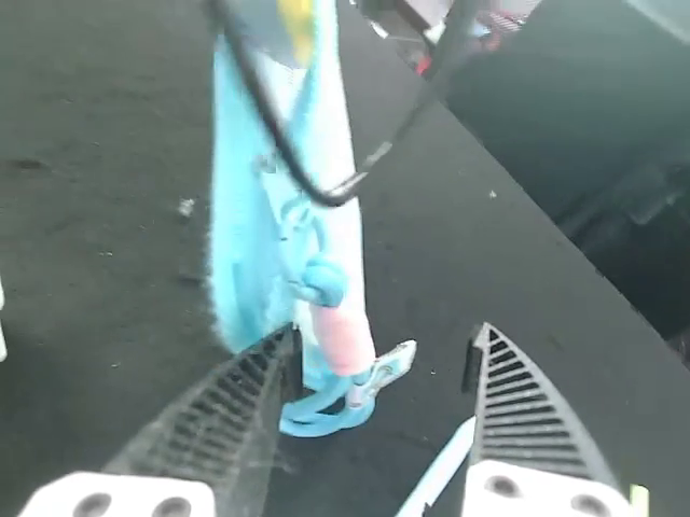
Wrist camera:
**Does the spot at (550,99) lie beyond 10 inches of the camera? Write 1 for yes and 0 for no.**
1

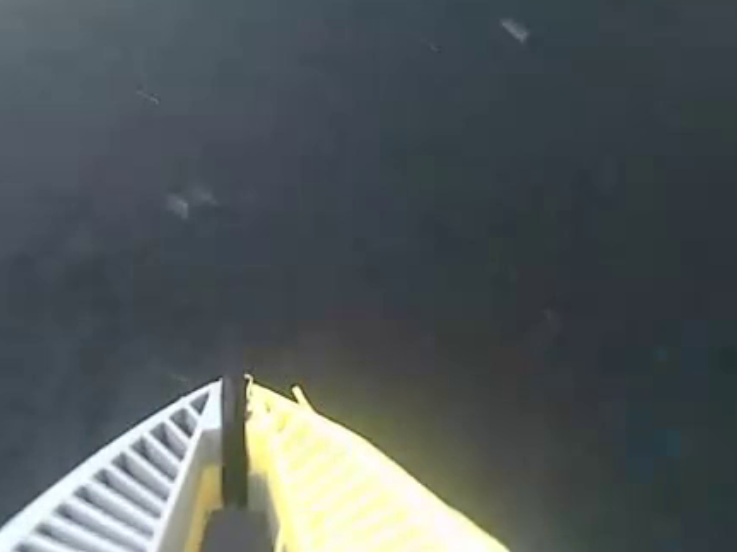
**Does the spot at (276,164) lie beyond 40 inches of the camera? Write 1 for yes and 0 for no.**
0

